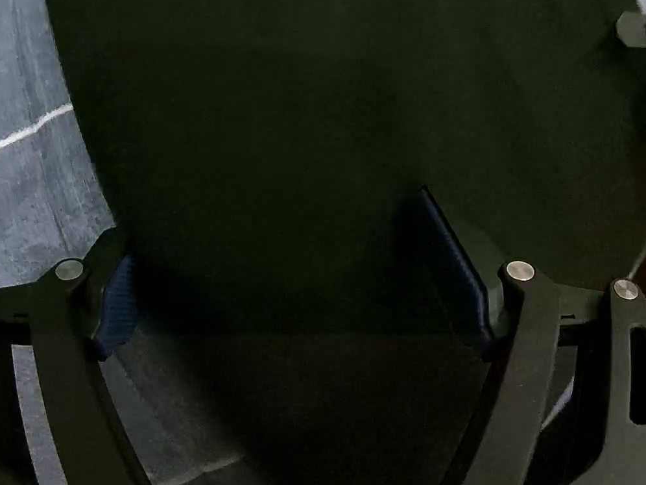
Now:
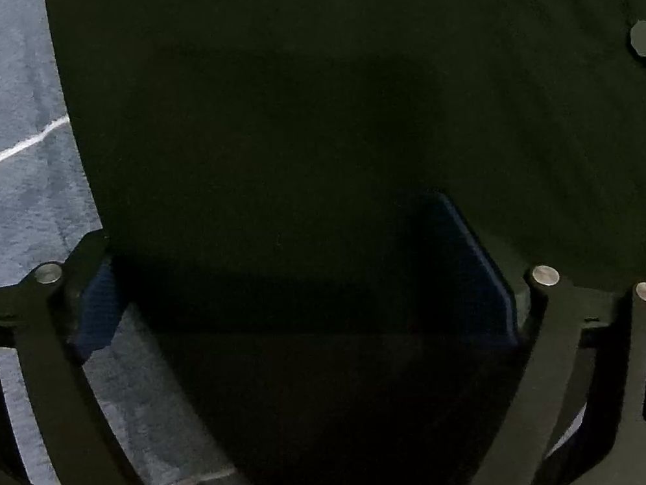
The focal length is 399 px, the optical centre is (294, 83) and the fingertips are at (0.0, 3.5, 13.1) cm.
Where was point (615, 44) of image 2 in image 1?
[591, 43]
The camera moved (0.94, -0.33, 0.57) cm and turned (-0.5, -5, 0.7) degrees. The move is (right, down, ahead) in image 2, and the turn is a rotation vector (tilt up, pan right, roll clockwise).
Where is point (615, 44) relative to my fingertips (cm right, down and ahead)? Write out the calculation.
Same point in image 1: (591, 43)
Lens distortion: too large to triangulate
Depth by eye ≈ 16.5 cm
Right of the camera ≈ 17.5 cm
Down from the camera ≈ -2.1 cm
From the fingertips = (right, down, depth) − fingertips = (17.5, -2.1, 16.5) − (0.0, 3.5, 13.1) = (17.5, -5.6, 3.4) cm
Would closing now pinch that exact spot? no
